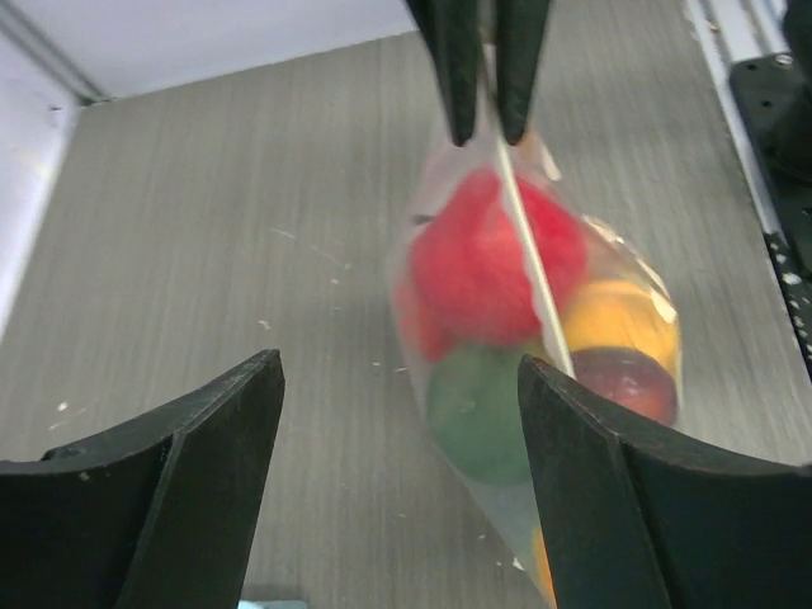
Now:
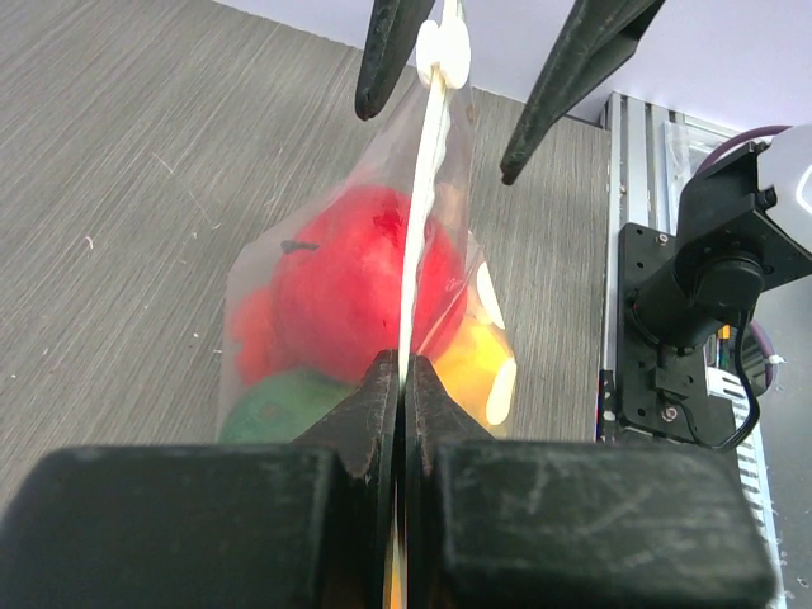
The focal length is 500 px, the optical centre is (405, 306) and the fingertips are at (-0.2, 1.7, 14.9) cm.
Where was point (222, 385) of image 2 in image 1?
[414, 382]
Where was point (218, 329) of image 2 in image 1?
[392, 349]
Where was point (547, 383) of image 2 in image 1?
[709, 274]
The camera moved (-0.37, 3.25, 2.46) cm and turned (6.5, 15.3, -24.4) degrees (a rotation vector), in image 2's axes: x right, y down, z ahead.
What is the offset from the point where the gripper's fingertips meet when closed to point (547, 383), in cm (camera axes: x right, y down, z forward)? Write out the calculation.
Match in image 1: (709, 274)
Lens distortion: small
Corrected for the turn = (709, 274) rotated by (-6.5, -15.3, 24.4) degrees = (531, 419)
Shift in y = 419 − 383 = 36 px
Pixels from centre = 419 − 306 = 113 px
Depth = (focal length × move down − pixels from centre × move ahead) / shift = (500 × 3.25 − 113 × 2.46) / 36 = (1625 − 277.98) / 36 = 1347.02 / 36 = 37.4 cm
Right of the camera = (x − centre x) × depth / focal length = (547 − 405) × 37.4 / 500 = 10.6 cm
Down from the camera = (y − centre y) × depth / focal length = (383 − 306) × 37.4 / 500 = 5.8 cm
Offset = (right, down, depth) − fingertips = (10.6, 5.8, 37.4) − (-0.2, 1.7, 14.9) = (10.8, 4.1, 22.5) cm
Between the fingers? no
